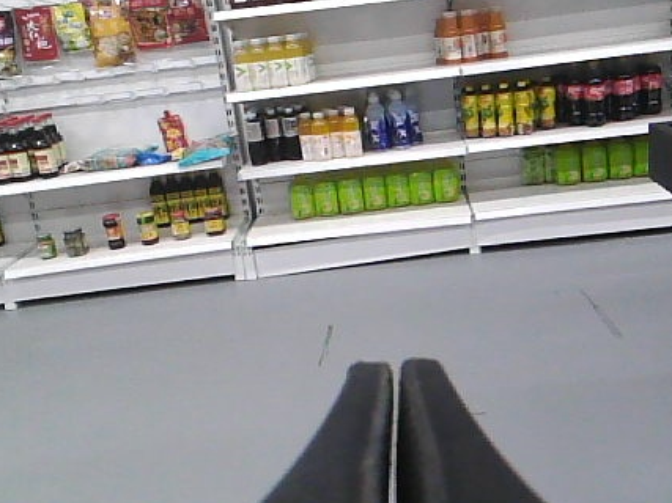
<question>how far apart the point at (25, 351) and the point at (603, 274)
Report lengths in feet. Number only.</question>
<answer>6.3</answer>
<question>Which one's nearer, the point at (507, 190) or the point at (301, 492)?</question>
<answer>point at (301, 492)</answer>
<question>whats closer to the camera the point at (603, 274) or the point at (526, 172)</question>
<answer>point at (603, 274)</answer>
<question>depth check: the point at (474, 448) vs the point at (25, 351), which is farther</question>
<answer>point at (25, 351)</answer>
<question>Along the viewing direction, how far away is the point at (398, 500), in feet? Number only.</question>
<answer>0.4</answer>
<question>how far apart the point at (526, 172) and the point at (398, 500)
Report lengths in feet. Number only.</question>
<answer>10.4</answer>
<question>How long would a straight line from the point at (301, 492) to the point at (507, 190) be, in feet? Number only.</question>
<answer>10.4</answer>
